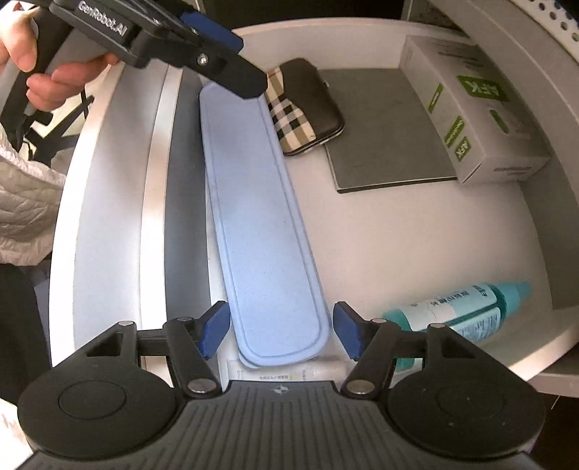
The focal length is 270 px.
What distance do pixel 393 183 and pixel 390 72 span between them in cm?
14.6

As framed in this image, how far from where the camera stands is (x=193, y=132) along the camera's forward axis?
7.90 inches

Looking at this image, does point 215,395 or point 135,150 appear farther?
point 135,150

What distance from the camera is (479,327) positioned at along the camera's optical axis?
0.14m

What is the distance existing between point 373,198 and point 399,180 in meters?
0.03

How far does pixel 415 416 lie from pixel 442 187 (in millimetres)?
204

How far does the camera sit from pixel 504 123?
0.16m

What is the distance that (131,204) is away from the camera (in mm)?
135

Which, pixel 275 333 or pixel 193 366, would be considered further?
pixel 275 333

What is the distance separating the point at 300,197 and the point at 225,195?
5.7cm

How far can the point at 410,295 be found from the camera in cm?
17.6

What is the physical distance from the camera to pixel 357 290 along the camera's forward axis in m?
0.18

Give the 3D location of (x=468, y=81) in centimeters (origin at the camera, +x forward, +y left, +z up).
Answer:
(17.7, -17.1, 15.7)

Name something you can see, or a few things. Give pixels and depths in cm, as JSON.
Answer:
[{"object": "pale blue case", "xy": [261, 224], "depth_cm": 16.3}, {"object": "spray bottle", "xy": [460, 307], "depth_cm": 14.3}]

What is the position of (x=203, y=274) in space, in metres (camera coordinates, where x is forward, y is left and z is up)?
(0.191, 0.062, -0.021)

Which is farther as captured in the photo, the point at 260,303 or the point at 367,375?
the point at 260,303

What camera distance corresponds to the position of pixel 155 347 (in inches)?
3.10

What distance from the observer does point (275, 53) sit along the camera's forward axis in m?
0.22
